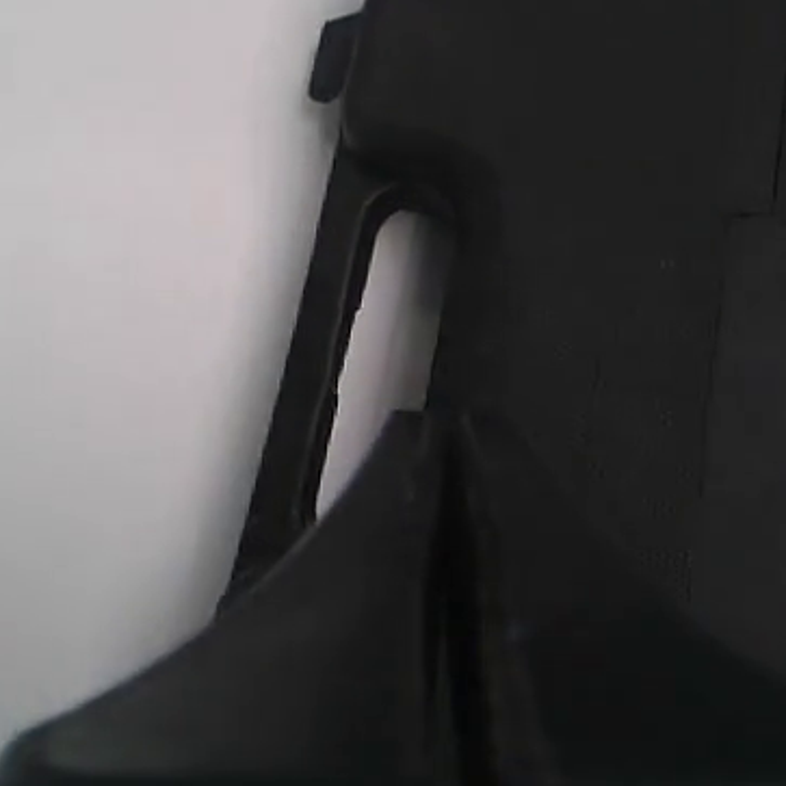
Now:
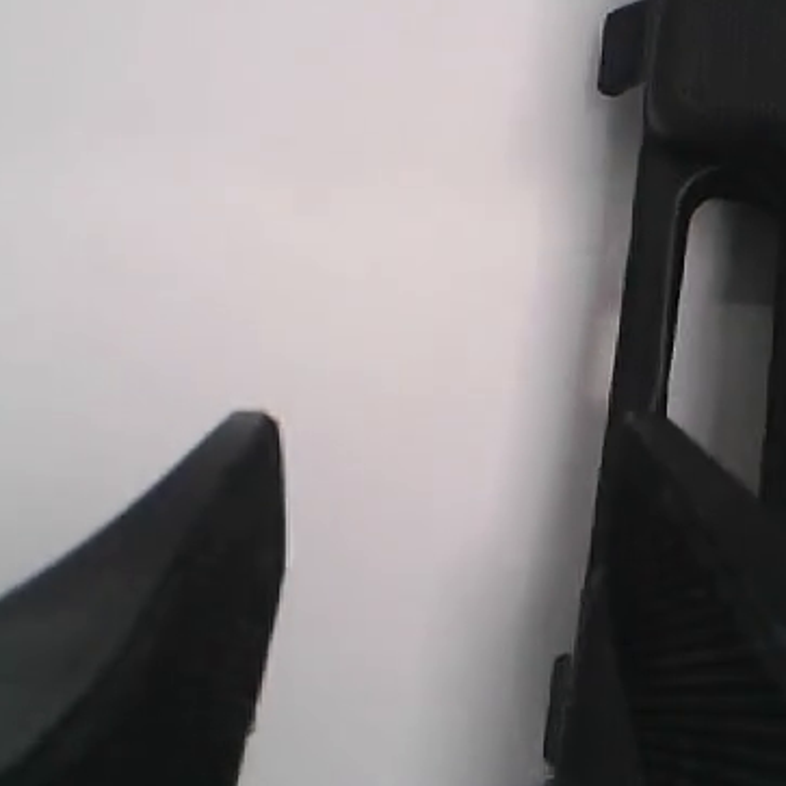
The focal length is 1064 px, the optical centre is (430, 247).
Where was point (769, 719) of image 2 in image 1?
on the gripper
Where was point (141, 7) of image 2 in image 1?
out of view
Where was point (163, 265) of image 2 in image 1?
out of view
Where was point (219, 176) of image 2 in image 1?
out of view
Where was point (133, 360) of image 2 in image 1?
out of view
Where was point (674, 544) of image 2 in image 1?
on the gripper
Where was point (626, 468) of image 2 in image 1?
on the gripper
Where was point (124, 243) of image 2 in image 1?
out of view
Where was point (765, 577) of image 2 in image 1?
on the gripper
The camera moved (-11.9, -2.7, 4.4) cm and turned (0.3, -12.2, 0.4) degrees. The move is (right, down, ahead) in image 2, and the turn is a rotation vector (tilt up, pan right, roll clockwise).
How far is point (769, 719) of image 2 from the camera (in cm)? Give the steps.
In image 1: it moves with the camera, so can't triangulate
Depth ≈ 6.8 cm
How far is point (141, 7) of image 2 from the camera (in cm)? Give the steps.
In image 1: out of view, so can't triangulate
Depth ≈ 37.8 cm
